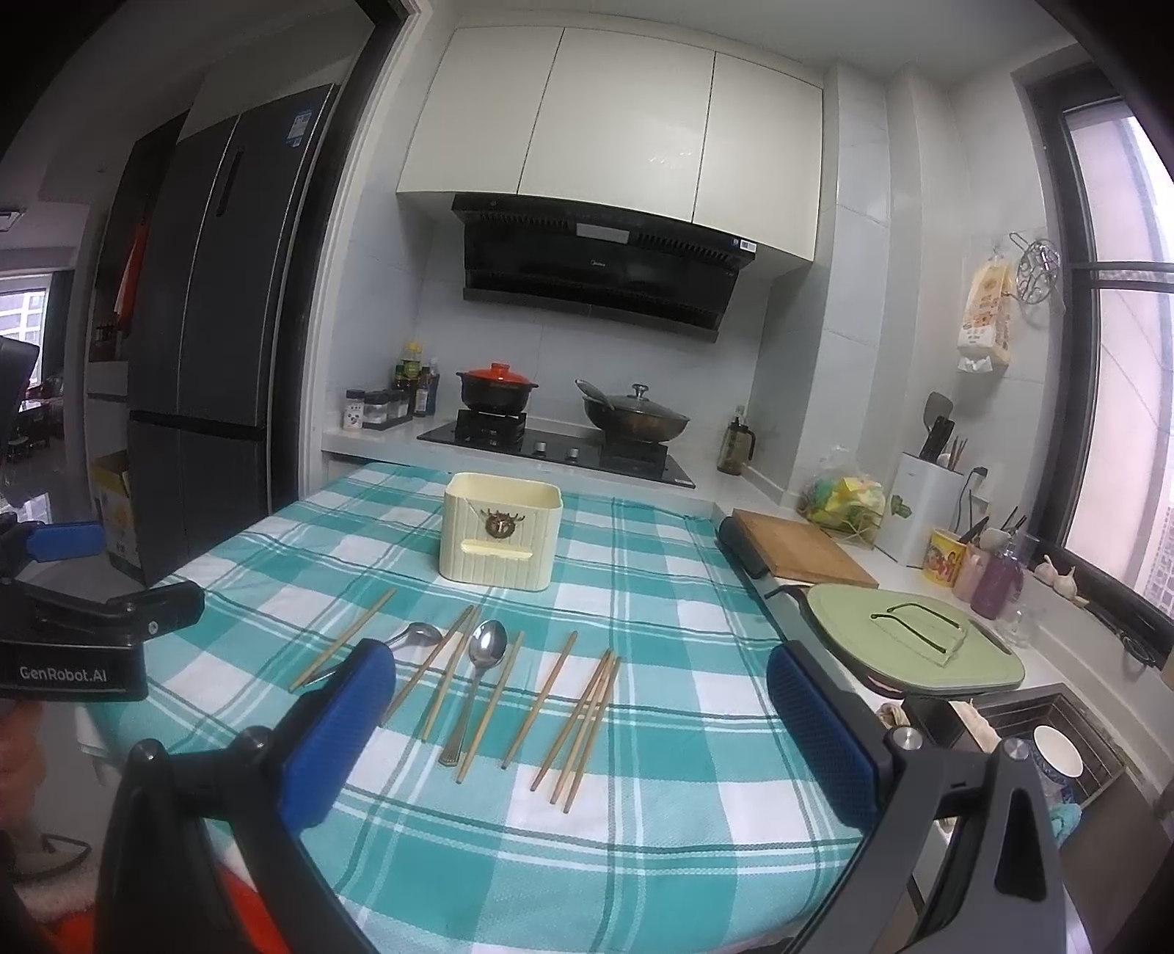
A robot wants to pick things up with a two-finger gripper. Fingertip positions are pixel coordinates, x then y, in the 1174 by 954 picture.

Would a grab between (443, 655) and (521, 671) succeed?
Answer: No

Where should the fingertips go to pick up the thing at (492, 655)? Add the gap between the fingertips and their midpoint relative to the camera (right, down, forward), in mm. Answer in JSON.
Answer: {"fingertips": [[462, 642], [514, 651]], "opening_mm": 58, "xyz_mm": [-99, 152, 469]}

